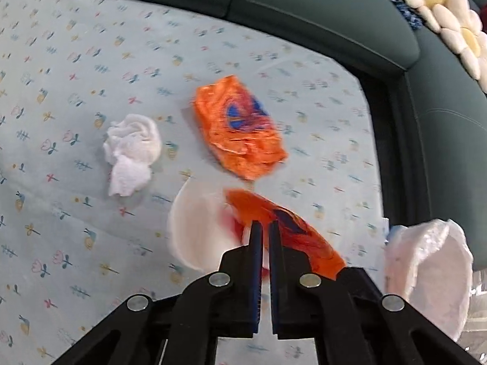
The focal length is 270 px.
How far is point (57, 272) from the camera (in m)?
0.187
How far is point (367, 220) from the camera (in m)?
0.359
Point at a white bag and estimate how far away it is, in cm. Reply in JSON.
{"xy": [421, 276], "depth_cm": 48.3}
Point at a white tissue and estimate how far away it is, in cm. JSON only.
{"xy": [134, 142], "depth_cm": 24.8}
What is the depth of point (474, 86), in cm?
92.8
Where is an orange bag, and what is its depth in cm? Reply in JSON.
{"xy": [239, 132], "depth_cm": 31.1}
